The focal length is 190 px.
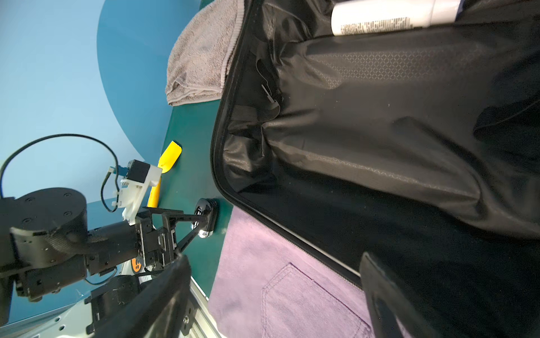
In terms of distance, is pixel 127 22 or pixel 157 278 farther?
pixel 127 22

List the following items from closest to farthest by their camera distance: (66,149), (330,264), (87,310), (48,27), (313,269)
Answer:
1. (330,264)
2. (313,269)
3. (87,310)
4. (48,27)
5. (66,149)

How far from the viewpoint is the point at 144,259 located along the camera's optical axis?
271mm

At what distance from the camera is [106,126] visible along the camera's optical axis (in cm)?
54.3

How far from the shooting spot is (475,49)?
0.609 ft

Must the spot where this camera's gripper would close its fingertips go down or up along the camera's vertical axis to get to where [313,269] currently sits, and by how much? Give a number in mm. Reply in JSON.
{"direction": "down", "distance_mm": 91}

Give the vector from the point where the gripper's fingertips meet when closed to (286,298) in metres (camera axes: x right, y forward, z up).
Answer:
(0.023, 0.179, -0.140)

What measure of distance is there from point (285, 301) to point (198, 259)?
9.67 inches

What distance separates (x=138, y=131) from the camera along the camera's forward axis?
1.965 feet

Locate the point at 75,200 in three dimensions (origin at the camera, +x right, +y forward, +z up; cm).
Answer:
(-22.3, 21.5, -4.6)

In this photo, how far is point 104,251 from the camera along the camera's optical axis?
0.252 metres

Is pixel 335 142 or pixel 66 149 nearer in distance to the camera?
pixel 335 142

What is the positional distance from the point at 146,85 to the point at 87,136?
0.204m

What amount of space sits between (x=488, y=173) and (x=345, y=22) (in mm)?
228

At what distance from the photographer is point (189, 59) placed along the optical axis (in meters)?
0.490

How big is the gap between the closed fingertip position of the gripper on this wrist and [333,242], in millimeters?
117

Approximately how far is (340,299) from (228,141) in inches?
9.57

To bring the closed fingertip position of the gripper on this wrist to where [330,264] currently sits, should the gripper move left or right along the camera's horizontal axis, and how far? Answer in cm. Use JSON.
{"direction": "right", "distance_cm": 5.2}

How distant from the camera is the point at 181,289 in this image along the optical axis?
0.087m

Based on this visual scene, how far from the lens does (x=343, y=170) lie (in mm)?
247

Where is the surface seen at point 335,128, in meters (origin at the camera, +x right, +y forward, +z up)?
(0.091, 0.270, 0.039)

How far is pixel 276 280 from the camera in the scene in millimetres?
287

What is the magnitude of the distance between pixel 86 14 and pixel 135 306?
2.216ft

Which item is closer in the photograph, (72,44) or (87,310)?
(87,310)

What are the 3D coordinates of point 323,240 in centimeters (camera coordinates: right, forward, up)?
(5.2, 18.8, -7.7)

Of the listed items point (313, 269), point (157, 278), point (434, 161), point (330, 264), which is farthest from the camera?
point (313, 269)

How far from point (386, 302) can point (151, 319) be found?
0.089 meters
